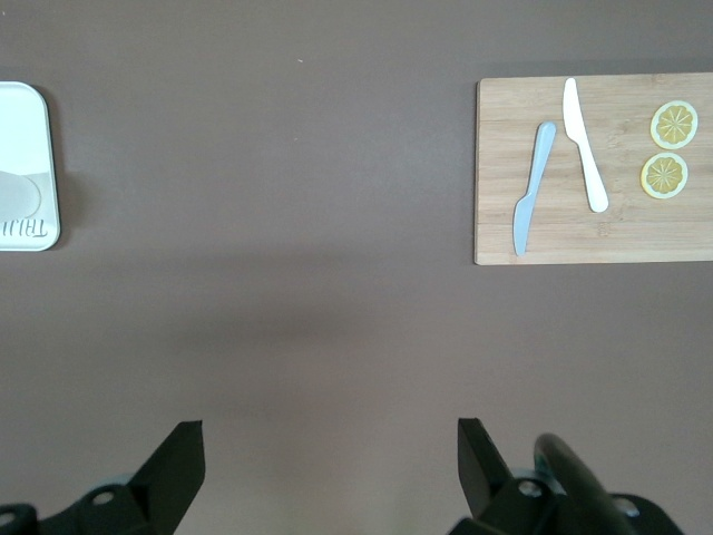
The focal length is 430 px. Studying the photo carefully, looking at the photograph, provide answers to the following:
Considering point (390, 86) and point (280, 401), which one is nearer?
point (390, 86)

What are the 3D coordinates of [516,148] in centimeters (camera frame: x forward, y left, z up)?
(55.4, -20.3, 15.6)

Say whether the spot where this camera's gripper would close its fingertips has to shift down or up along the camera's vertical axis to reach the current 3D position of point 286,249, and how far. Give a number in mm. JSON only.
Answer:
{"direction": "up", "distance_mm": 88}

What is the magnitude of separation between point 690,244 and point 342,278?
470 millimetres

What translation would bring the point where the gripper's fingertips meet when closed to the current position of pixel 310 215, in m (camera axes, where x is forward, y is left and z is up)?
(0.423, 0.055, 0.133)

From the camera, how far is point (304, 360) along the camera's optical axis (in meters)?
0.620

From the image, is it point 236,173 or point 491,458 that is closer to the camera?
point 491,458

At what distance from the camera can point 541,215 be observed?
0.567m

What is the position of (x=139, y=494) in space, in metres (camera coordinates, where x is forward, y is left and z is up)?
(0.112, 0.057, -0.059)

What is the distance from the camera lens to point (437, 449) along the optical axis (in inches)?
25.13

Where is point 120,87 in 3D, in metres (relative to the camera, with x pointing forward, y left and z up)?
(0.564, 0.315, 0.240)

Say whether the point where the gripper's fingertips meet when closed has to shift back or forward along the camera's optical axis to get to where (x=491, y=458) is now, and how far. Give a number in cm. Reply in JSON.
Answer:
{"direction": "back", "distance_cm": 4.6}

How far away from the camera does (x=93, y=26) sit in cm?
55.3

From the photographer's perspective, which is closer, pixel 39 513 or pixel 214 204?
pixel 214 204

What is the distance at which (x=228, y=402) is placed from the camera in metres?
0.633

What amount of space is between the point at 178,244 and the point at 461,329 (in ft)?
1.353

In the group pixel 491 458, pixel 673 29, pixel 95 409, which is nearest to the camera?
pixel 491 458

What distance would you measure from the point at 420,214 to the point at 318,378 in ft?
0.902

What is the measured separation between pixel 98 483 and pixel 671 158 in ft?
3.091

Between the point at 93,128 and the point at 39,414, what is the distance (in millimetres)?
431

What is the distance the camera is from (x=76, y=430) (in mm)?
646

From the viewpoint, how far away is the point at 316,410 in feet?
2.074

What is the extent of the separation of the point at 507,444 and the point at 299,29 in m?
0.644

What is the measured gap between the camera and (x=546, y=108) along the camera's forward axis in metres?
0.545

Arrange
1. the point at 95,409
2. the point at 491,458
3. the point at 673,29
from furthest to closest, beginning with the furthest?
the point at 95,409, the point at 673,29, the point at 491,458

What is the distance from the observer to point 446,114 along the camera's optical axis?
0.561 metres

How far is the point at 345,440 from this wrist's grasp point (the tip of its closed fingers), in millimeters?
514
